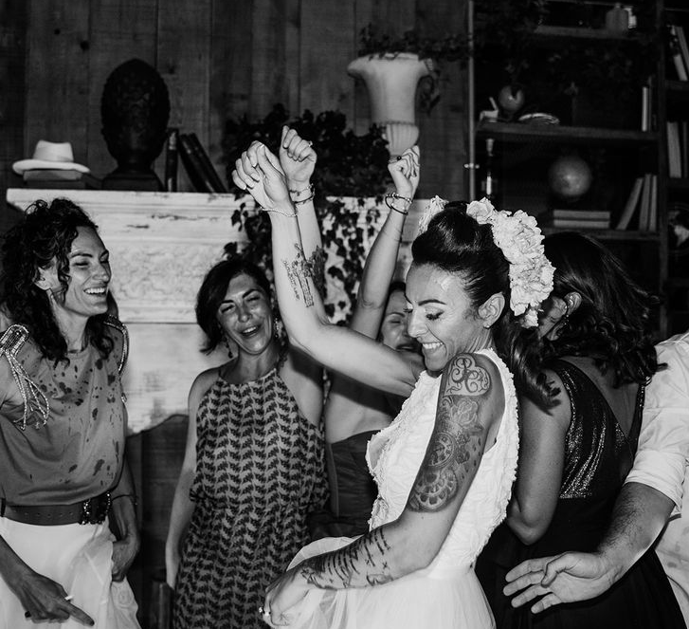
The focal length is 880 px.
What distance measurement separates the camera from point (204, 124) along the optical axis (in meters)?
3.66

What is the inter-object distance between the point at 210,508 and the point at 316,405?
0.41m

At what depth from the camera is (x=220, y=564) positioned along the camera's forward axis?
238 cm

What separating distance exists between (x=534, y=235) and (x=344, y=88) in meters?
2.40

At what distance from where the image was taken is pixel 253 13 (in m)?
3.71

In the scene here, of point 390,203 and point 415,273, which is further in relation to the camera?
point 390,203

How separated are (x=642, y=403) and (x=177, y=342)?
6.74ft

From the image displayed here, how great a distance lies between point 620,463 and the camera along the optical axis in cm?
168

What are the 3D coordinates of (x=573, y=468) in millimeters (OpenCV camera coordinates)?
(433, 290, 1654)

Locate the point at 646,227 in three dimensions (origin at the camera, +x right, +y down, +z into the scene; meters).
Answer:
(1.35, -0.39, 3.90)

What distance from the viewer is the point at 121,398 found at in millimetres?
2343

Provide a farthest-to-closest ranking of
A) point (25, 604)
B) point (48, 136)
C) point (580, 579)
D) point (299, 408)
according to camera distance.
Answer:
1. point (48, 136)
2. point (299, 408)
3. point (25, 604)
4. point (580, 579)

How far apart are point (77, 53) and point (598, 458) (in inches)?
111

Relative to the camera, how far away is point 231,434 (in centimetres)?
245

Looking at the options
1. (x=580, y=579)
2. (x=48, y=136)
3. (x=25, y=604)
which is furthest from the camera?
(x=48, y=136)

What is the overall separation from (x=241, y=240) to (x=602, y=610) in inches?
82.6

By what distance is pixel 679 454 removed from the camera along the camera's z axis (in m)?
1.68

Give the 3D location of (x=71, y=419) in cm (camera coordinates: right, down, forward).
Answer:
(-68, 26, 218)

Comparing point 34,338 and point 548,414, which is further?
point 34,338

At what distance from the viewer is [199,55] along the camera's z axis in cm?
366

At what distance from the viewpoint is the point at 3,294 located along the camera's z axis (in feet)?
7.41

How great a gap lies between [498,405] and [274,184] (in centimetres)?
60

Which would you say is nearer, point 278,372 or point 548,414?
point 548,414
